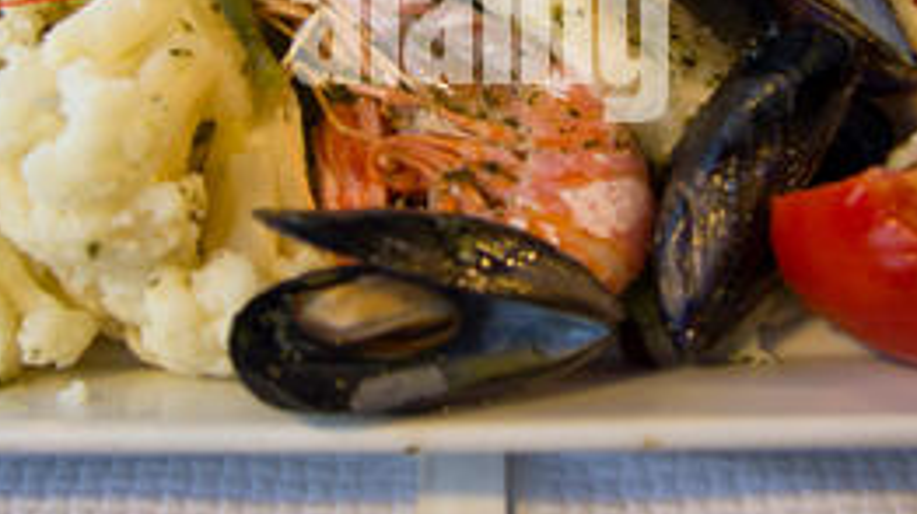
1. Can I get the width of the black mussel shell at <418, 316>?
approx. 28 millimetres
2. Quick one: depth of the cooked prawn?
approx. 357 millimetres
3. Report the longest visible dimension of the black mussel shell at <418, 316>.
approx. 53 millimetres
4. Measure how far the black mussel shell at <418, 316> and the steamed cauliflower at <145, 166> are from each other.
approx. 46 millimetres
